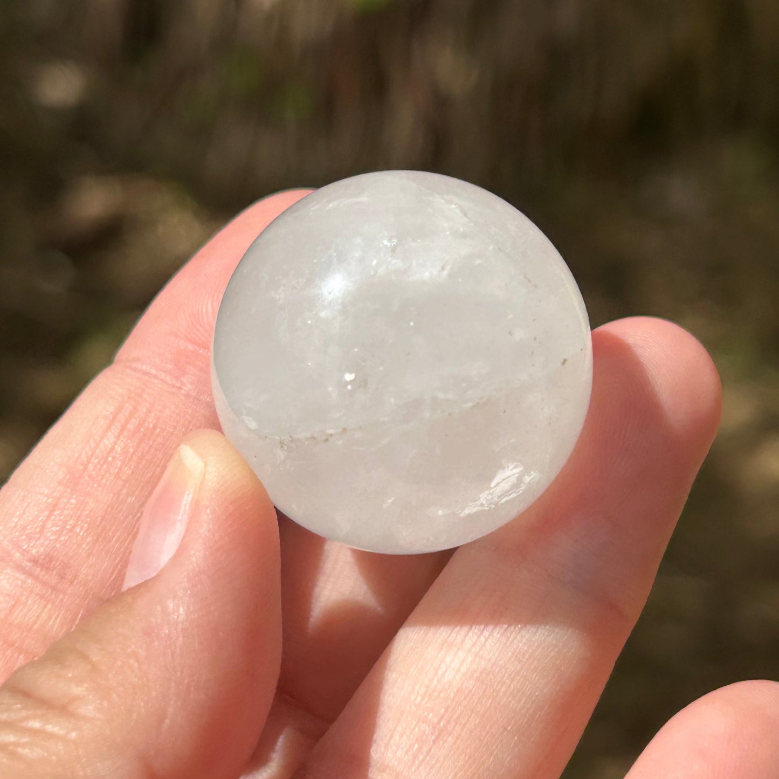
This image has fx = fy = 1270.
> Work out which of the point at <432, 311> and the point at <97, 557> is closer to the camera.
point at <432, 311>
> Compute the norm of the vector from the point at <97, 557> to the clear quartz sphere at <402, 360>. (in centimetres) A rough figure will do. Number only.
5
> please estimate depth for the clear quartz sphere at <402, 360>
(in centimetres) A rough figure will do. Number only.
12
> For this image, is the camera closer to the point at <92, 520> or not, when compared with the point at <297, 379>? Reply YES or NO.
NO
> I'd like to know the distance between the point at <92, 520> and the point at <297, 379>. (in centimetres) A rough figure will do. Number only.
4
